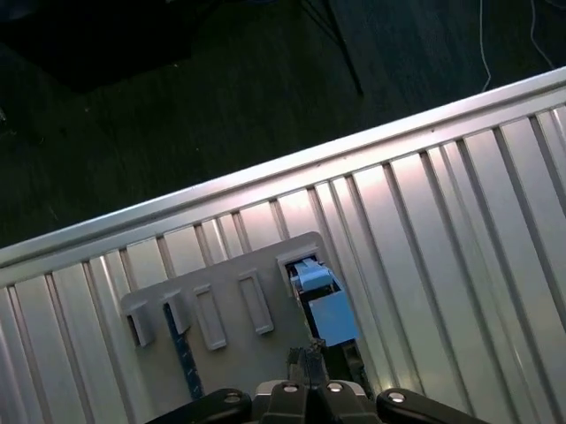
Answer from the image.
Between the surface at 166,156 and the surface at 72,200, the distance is 35.1 cm.
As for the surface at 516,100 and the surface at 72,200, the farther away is the surface at 72,200.
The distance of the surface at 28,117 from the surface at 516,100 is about 139.7 cm.
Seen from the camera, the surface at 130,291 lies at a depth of 34.2 cm.
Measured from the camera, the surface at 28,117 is 117.9 cm away.
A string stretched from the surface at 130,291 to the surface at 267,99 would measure 96.5 cm.
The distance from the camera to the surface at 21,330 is 34.2 cm.
